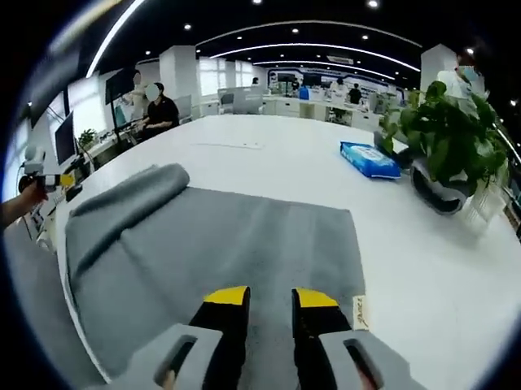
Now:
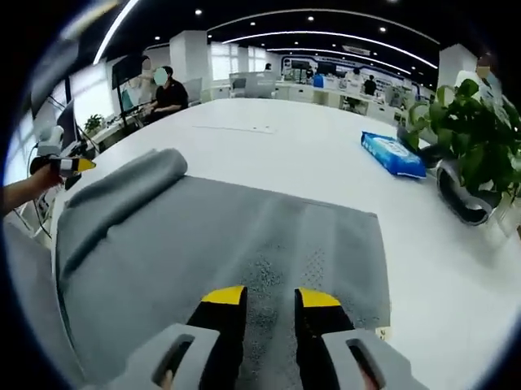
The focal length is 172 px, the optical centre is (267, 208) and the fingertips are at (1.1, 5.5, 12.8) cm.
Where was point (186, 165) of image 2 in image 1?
[188, 178]
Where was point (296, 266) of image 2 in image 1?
[284, 262]
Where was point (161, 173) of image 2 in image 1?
[165, 186]
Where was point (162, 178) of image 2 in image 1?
[167, 190]
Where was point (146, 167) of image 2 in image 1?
[149, 181]
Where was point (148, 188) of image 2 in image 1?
[153, 199]
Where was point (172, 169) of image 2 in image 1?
[176, 182]
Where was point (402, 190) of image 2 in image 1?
[378, 190]
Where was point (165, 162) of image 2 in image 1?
[168, 176]
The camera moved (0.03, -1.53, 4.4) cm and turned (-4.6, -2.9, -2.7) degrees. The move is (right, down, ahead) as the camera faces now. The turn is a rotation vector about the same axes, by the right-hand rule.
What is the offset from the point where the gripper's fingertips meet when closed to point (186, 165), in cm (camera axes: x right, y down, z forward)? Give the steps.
Same point in image 1: (188, 178)
Lens distortion: too large to triangulate
Estimated depth: about 26.2 cm
Right of the camera: about -13.9 cm
Down from the camera: about -7.3 cm
Offset = (right, down, depth) - fingertips = (-13.9, -7.3, 26.2) - (1.1, 5.5, 12.8) = (-15.0, -12.8, 13.4) cm
Is that point where the fingertips would close? no
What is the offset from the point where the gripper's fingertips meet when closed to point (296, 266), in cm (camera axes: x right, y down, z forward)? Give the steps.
Same point in image 1: (284, 262)
Lens distortion: too large to triangulate
Estimated depth: about 14.8 cm
Right of the camera: about 2.6 cm
Down from the camera: about 5.3 cm
Offset = (right, down, depth) - fingertips = (2.6, 5.3, 14.8) - (1.1, 5.5, 12.8) = (1.5, -0.2, 2.0) cm
Is that point where the fingertips would close? no
